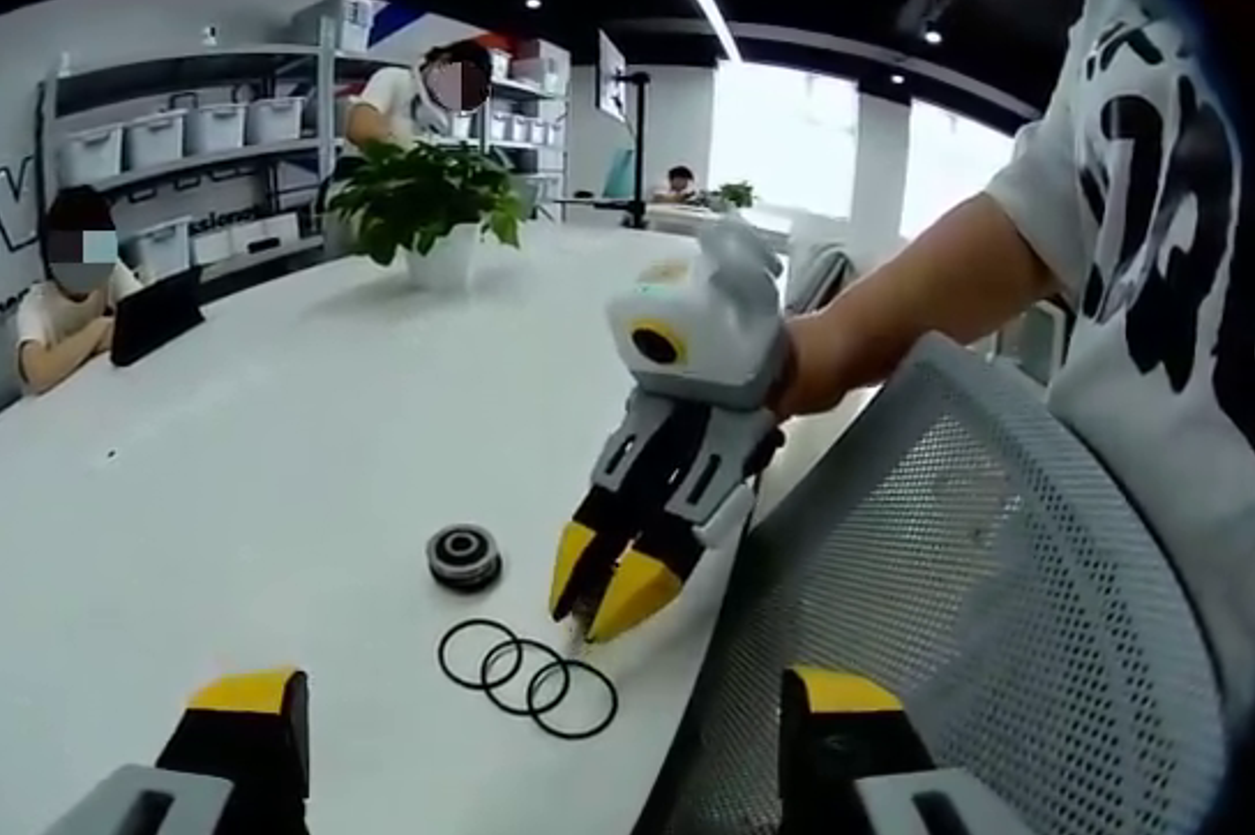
[request] Can you estimate how wide the wheel at column 462, row 559 actually is? Use millimetres.
[reply] 43 millimetres.
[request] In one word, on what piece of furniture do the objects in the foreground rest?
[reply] Table
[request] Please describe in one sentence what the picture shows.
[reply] A hand-held gripper with yellow-tipped jaws reaches over a white surface bearing three thin black rings and a round metal part, with people, shelves and a potted plant in the background.
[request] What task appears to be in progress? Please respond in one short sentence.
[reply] Hand-held grippers appear to be handling small ring-shaped parts.
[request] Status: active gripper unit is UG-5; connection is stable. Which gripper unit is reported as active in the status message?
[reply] Unit UG-5
